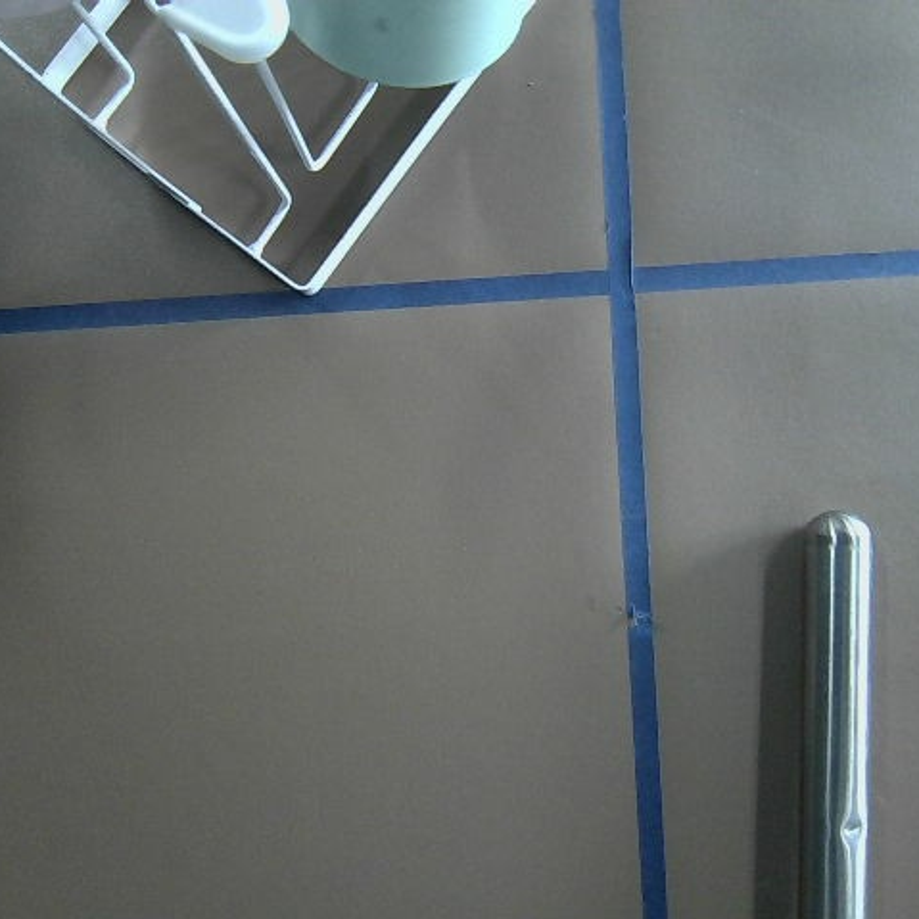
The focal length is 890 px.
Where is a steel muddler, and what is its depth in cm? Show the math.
Location: (837, 731)
Edges: (805, 716), (870, 717)
Apparent size = sqrt((870 - 805)^2 + (717 - 716)^2) = 65 px
True size: about 2.4 cm
Distance from the camera = focal length * true size / apparent size = 890 * 2.4 / 65 = 32.9 cm
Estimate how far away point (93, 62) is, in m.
0.345
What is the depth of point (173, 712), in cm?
35.6
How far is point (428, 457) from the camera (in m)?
0.352
